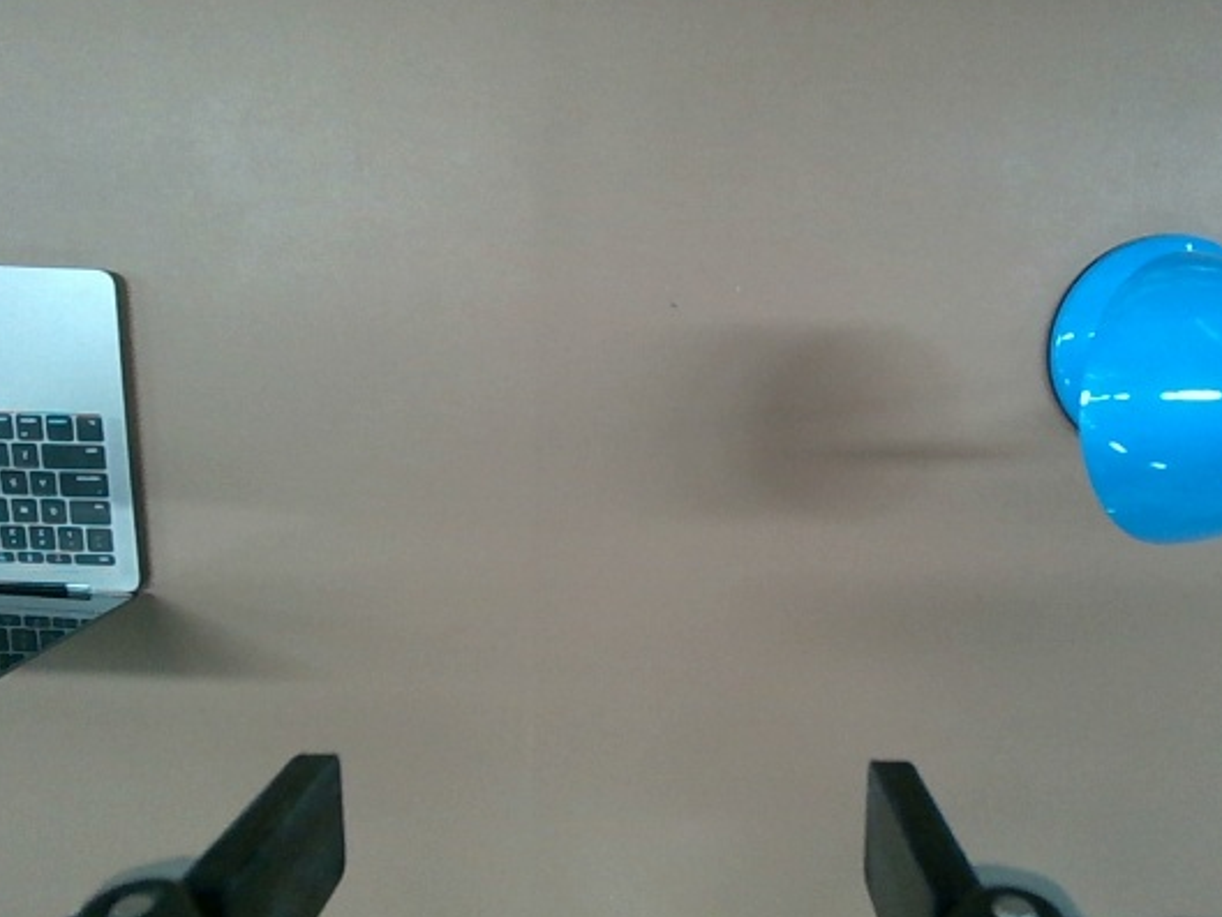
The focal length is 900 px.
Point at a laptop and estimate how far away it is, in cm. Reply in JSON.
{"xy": [31, 479], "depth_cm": 57.7}
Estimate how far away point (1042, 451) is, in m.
0.586
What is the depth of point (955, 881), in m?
0.114
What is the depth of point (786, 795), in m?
0.630
